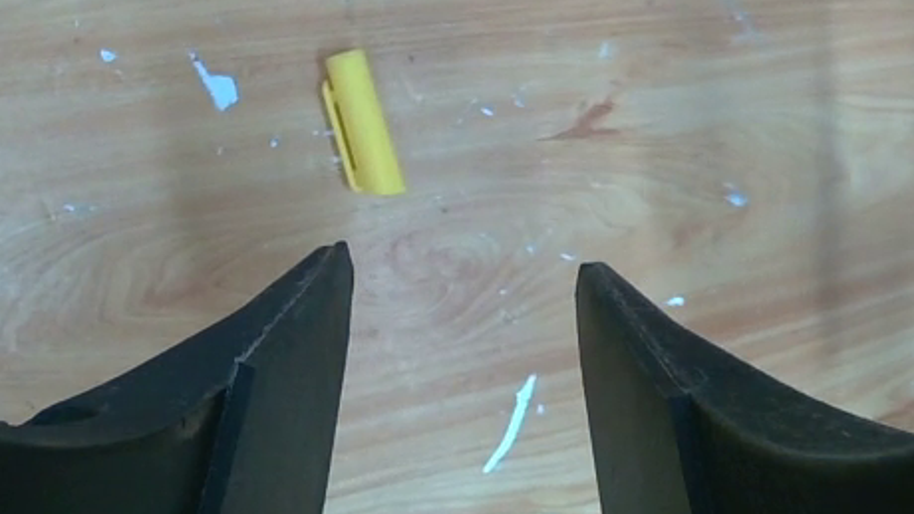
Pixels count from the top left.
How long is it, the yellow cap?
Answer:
4 cm.
